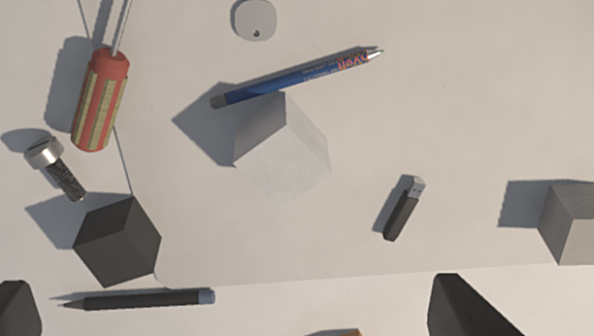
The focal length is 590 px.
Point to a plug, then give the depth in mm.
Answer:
(403, 210), 399 mm

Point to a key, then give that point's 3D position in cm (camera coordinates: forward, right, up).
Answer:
[254,6], at (32.8, -2.3, 8.9)

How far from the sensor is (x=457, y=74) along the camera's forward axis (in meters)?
0.358

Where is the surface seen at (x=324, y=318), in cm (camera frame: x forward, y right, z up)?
(47.2, 2.2, -12.0)

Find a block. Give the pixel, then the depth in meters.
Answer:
(117, 243), 0.372 meters

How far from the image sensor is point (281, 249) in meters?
0.428

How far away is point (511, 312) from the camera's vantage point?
1.559ft

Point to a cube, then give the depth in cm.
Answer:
(584, 224), 37.5 cm

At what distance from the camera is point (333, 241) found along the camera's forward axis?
425 millimetres

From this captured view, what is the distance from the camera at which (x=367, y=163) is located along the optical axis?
0.390 metres

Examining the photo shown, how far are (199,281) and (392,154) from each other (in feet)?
0.571

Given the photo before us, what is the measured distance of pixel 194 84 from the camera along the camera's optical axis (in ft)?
1.164

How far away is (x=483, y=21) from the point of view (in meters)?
0.340

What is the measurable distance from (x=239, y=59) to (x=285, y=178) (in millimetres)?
74

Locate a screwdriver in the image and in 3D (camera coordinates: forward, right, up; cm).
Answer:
(104, 82), at (32.8, -10.7, 4.8)

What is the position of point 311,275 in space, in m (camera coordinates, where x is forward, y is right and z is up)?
(0.443, 0.011, -0.081)

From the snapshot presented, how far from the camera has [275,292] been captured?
1.491 ft

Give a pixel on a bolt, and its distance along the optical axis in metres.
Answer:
[58,169], 0.369 metres
